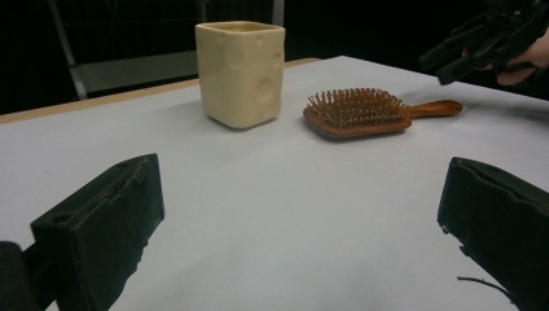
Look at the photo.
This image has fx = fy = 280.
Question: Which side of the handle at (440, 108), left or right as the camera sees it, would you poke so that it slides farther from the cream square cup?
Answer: left

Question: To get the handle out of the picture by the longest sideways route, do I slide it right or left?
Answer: left

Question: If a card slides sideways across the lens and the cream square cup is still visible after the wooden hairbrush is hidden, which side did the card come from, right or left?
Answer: right

